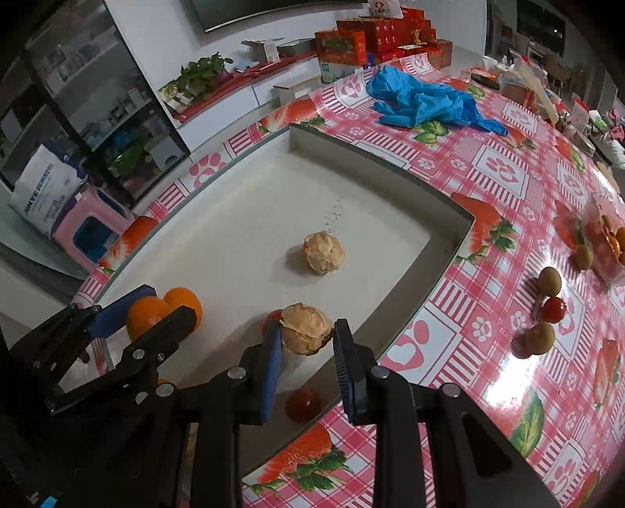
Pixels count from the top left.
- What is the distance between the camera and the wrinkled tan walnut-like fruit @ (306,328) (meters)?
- 0.11 meters
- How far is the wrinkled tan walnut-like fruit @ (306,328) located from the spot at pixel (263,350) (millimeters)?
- 23 millimeters
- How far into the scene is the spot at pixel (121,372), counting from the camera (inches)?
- 3 inches
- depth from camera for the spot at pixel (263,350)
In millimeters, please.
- 93 millimeters
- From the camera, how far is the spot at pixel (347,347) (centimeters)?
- 9 centimeters
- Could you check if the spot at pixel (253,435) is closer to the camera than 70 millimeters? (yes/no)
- No
